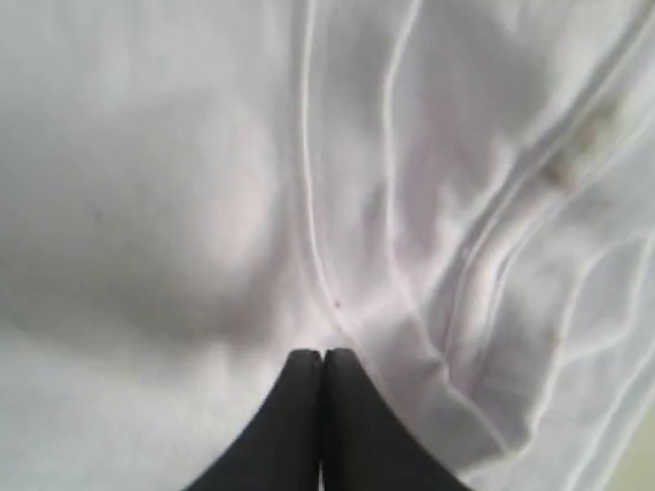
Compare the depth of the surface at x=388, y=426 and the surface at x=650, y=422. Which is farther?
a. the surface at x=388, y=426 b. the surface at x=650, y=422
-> b.
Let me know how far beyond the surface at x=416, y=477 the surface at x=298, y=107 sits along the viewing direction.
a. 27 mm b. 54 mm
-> b.
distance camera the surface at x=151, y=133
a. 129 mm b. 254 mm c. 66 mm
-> a.
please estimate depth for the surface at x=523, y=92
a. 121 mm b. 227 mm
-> a.
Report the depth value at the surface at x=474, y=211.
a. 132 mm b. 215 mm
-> a.
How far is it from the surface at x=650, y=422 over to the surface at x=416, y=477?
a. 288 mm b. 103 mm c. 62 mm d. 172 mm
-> b.
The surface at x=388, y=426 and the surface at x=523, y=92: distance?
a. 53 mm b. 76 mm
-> b.
